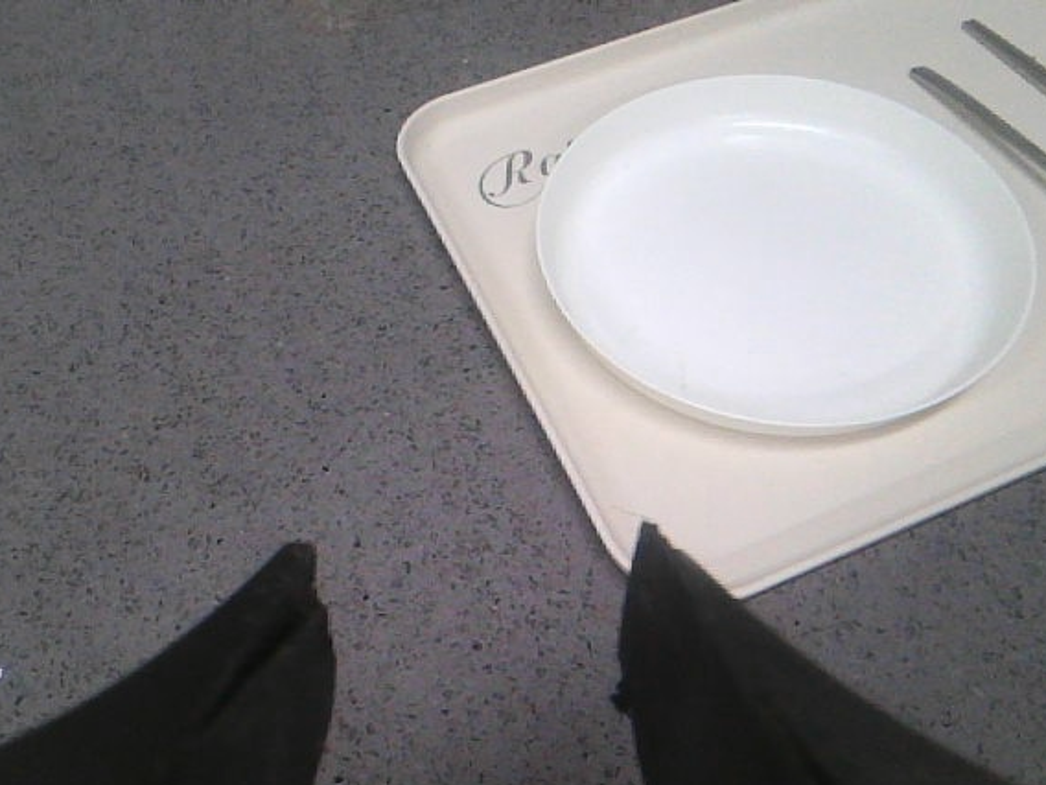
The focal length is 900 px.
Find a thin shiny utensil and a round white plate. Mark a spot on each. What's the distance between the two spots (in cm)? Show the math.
Thin shiny utensil: at (1021, 63), depth ≈ 41.9 cm
Round white plate: at (783, 253), depth ≈ 36.2 cm
Difference across the image ≈ 16.0 cm
Depth difference = 41.9 - 36.2 = 5.7 cm
Distance = √(difference across the image² + depth difference²) = √(16.0² + 5.7²) = 17.0 cm
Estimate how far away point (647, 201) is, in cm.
38.2
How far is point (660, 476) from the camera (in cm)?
31.2
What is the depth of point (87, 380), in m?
0.35
